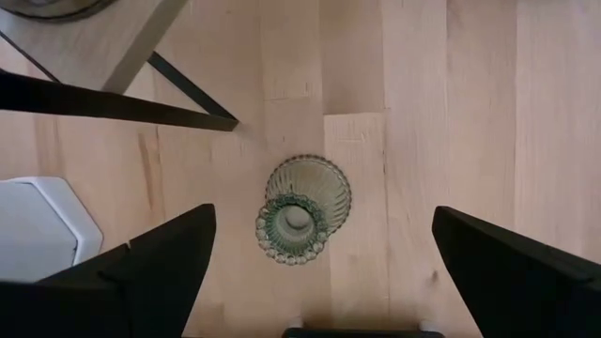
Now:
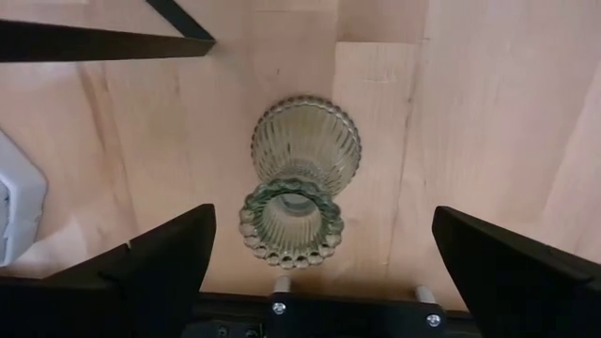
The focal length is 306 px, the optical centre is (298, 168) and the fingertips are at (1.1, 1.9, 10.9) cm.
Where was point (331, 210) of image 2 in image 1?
[321, 219]
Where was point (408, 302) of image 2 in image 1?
[411, 332]
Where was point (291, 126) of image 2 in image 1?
[294, 175]
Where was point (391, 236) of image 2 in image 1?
[387, 269]
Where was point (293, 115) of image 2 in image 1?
[295, 167]
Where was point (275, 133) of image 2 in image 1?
[282, 180]
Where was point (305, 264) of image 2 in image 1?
[303, 259]
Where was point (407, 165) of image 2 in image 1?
[390, 205]
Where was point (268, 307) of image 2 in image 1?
out of view
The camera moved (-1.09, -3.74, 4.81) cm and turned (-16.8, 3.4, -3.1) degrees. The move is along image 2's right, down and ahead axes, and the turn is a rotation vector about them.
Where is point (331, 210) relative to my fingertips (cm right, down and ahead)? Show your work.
In image 1: (321, 219)
Lens distortion: small
Corrected for the turn = (321, 219) rotated by (16.8, -3.4, 3.1) degrees = (302, 129)
Disparity in y = 129 - 210 = -81 px
Pixels from centre = 129 - 168 = -39 px
Depth = (focal length * move down - pixels from centre * move ahead) / disparity = (306 * (-3.74) - (-39) * 4.81) / (-81) = (-1144.44 - (-187.59)) / (-81) = -956.85 / (-81) = 11.8 cm
Right of the camera = (x - centre x) * depth / focal length = (331 - 298) * 11.8 / 306 = 1.3 cm
Down from the camera = (y - centre y) * depth / focal length = (210 - 168) * 11.8 / 306 = 1.6 cm
From the fingertips = (right, down, depth) - fingertips = (1.3, 1.6, 11.8) - (1.1, 1.9, 10.9) = (0.2, -0.3, 0.9) cm
Between the fingers? maybe
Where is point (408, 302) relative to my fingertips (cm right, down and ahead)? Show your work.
In image 1: (411, 332)
Lens distortion: small
Corrected for the turn = (411, 332) rotated by (16.8, -3.4, 3.1) degrees = (375, 232)
Disparity in y = 232 - 302 = -70 px
Pixels from centre = 232 - 168 = 64 px
Depth = (focal length * move down - pixels from centre * move ahead) / disparity = (306 * (-3.74) - 64 * 4.81) / (-70) = (-1144.44 - 307.84) / (-70) = -1452.28 / (-70) = 20.7 cm
Right of the camera = (x - centre x) * depth / focal length = (408 - 298) * 20.7 / 306 = 7.4 cm
Down from the camera = (y - centre y) * depth / focal length = (302 - 168) * 20.7 / 306 = 9.1 cm
From the fingertips = (right, down, depth) - fingertips = (7.4, 9.1, 20.7) - (1.1, 1.9, 10.9) = (6.3, 7.2, 9.8) cm
Between the fingers? no
